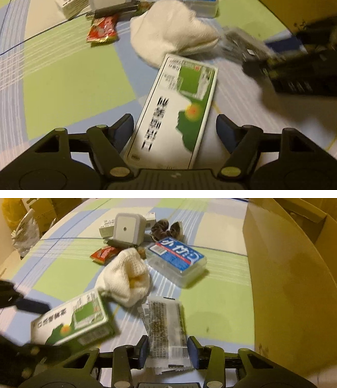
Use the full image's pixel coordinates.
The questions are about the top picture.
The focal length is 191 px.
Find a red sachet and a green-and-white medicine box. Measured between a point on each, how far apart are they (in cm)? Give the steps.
Red sachet: at (103, 29), depth ≈ 23.5 cm
Green-and-white medicine box: at (177, 110), depth ≈ 16.4 cm
Difference across the image ≈ 13.3 cm
Depth difference = 23.5 − 16.4 = 7.1 cm
Straight-line distance = √(difference across the image² + depth difference²) = √(13.3² + 7.1²) = 15.1 cm
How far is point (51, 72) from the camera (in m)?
0.216
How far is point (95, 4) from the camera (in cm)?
25.7
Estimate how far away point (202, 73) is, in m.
0.185
